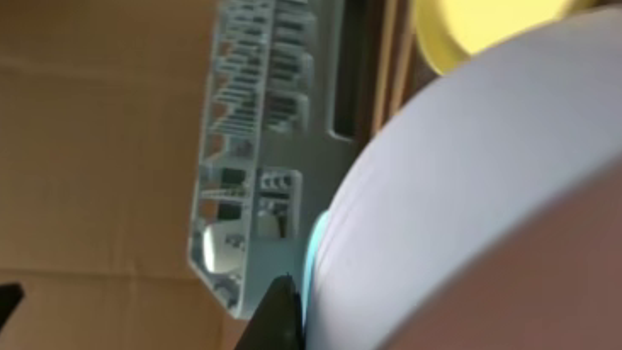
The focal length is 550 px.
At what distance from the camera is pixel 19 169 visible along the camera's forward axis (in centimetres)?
103.2

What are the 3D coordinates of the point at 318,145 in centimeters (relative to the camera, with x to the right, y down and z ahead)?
(0.7, -2.8, 50.2)

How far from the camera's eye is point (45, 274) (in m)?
1.05

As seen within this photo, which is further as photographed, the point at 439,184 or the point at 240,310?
the point at 240,310

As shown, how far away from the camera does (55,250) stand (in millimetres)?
1051

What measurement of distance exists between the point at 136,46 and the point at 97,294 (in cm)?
49.2

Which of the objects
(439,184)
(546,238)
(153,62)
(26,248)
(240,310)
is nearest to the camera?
(439,184)

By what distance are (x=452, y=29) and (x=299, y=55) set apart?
18.3cm

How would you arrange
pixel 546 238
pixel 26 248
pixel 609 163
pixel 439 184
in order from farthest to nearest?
pixel 26 248 > pixel 546 238 > pixel 439 184 > pixel 609 163

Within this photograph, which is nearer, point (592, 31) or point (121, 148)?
point (592, 31)

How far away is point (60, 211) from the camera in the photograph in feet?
3.46

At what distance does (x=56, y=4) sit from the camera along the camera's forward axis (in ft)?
3.46

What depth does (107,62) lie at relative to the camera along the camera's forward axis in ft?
3.54

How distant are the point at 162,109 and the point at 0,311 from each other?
0.64 metres

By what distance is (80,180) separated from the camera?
106.5 cm

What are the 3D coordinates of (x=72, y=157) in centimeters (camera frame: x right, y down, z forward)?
(-46.3, -3.6, 106.0)

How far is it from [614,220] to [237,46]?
0.68 m

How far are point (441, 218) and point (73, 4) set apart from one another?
115.8 centimetres

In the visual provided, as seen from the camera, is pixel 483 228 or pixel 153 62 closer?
pixel 483 228

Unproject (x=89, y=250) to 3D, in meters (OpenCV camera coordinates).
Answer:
(-0.426, 0.143, 1.069)

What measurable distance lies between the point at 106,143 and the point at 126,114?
69 mm

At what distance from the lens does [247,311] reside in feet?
1.58

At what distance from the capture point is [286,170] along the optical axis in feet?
1.63
